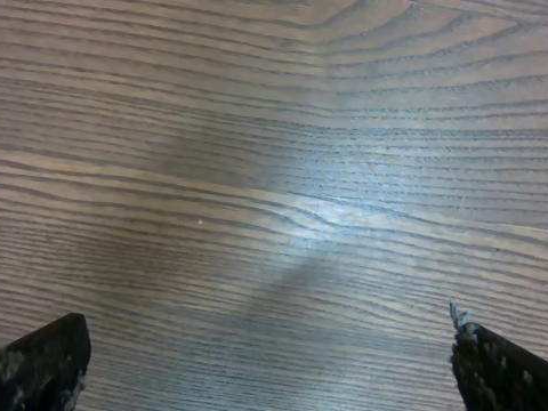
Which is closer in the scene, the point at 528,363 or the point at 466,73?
the point at 528,363

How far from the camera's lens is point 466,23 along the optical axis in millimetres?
214

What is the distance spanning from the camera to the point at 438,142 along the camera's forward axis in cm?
21.2

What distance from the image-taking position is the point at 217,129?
210 millimetres

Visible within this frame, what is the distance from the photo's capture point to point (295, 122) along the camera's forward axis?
21.1cm

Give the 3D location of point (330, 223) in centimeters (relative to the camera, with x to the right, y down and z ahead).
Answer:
(3.2, 1.0, 20.9)

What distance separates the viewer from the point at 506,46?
21.4 centimetres

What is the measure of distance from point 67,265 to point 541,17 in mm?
309

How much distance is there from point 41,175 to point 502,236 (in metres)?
0.27

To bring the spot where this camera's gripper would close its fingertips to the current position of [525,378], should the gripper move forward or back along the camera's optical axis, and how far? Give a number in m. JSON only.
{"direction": "back", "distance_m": 0.026}

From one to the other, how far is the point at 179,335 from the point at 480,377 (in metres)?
0.16

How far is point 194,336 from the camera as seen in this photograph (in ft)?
0.68

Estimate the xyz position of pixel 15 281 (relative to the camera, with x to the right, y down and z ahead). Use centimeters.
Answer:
(-14.4, 4.2, 20.7)

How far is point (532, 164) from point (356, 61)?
119mm

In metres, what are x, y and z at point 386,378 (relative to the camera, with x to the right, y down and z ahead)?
(0.063, 0.098, 0.207)

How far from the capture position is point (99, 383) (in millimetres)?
206

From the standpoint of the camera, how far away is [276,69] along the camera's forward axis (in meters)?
0.21

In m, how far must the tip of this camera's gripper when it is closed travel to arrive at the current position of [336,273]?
0.12

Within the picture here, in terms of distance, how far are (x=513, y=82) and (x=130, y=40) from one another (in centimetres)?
22.3

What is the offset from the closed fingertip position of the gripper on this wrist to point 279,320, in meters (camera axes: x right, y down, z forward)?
(0.003, 0.030, 0.112)

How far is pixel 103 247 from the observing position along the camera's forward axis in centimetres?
20.8

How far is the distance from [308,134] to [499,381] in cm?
15.7

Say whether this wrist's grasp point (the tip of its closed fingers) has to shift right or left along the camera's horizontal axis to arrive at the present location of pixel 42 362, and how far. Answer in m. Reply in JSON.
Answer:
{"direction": "left", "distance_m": 0.048}
